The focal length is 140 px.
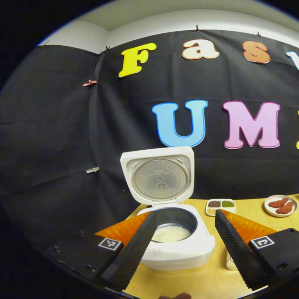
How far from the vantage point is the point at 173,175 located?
1.475 ft

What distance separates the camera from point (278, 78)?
0.37 m

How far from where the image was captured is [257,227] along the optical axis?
66 mm

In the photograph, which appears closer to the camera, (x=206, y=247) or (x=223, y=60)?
(x=206, y=247)

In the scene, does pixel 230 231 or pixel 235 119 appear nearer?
pixel 230 231

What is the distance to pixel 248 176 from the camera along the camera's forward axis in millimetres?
604

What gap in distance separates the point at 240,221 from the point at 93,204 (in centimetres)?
102.4

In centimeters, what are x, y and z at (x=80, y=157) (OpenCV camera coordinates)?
(-48.9, 5.6, 85.0)

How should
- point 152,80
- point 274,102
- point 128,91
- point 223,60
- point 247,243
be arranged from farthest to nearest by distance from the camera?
point 128,91, point 152,80, point 223,60, point 274,102, point 247,243

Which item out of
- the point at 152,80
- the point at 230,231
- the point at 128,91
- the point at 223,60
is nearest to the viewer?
the point at 230,231

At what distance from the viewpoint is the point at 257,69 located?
1.410 feet

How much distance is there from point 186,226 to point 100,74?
1.23m

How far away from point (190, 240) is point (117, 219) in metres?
0.89

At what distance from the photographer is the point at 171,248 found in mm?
229

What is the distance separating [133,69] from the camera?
78.2 cm

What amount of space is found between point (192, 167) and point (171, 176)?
0.278 feet

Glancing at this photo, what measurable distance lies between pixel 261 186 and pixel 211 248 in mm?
660

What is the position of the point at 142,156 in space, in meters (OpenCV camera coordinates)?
(-0.022, 0.022, 0.411)

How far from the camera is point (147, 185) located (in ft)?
1.55

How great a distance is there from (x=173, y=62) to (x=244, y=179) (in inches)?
36.94

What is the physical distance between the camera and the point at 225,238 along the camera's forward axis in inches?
3.15

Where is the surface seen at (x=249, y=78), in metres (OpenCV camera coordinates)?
(0.519, -0.470, 0.477)
